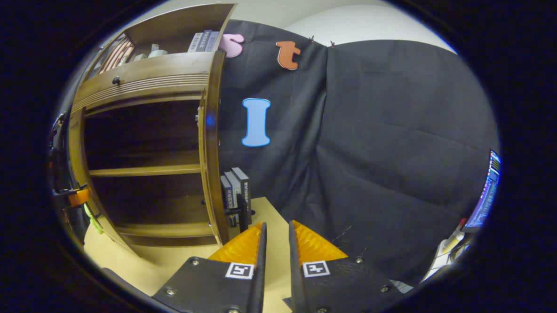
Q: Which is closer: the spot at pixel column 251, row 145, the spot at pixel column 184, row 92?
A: the spot at pixel column 184, row 92
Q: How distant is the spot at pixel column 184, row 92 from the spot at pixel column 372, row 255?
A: about 117.0 centimetres
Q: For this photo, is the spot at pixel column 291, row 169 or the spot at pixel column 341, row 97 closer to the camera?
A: the spot at pixel column 341, row 97
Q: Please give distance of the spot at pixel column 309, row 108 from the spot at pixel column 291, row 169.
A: about 46.1 centimetres
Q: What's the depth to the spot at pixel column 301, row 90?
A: about 85.6 centimetres
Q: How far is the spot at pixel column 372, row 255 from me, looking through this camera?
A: about 57.0 centimetres
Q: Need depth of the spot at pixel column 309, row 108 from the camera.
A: about 89.3 centimetres
